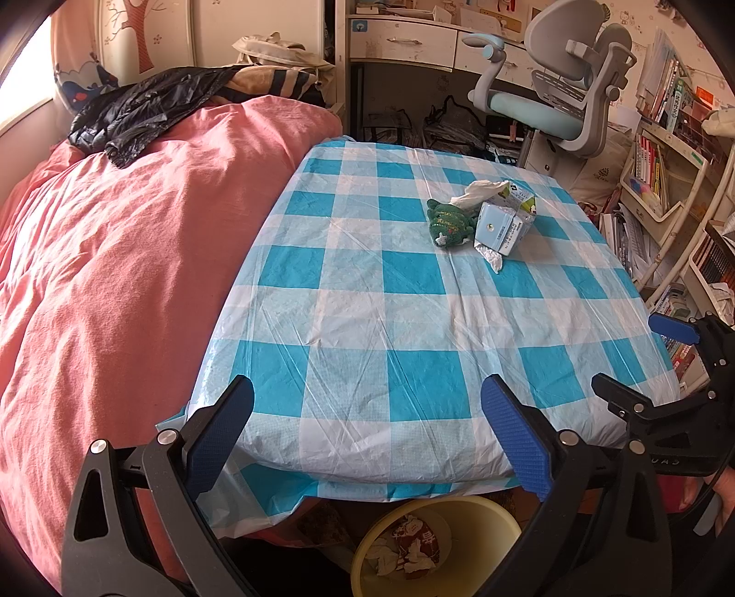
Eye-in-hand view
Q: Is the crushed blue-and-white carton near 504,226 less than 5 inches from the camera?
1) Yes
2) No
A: 2
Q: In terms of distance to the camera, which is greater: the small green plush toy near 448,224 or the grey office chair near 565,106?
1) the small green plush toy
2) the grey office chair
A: 2
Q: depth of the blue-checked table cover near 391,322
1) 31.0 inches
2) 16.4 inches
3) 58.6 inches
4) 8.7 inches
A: 4
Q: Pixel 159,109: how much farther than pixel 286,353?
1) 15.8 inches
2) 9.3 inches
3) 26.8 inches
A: 2
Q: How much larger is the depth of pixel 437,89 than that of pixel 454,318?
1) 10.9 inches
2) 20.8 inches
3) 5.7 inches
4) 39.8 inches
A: 4
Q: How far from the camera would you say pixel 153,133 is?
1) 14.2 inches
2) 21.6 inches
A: 1
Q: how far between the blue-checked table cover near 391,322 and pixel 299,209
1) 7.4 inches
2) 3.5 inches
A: 1
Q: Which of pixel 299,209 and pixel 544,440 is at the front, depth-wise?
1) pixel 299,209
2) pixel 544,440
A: 2
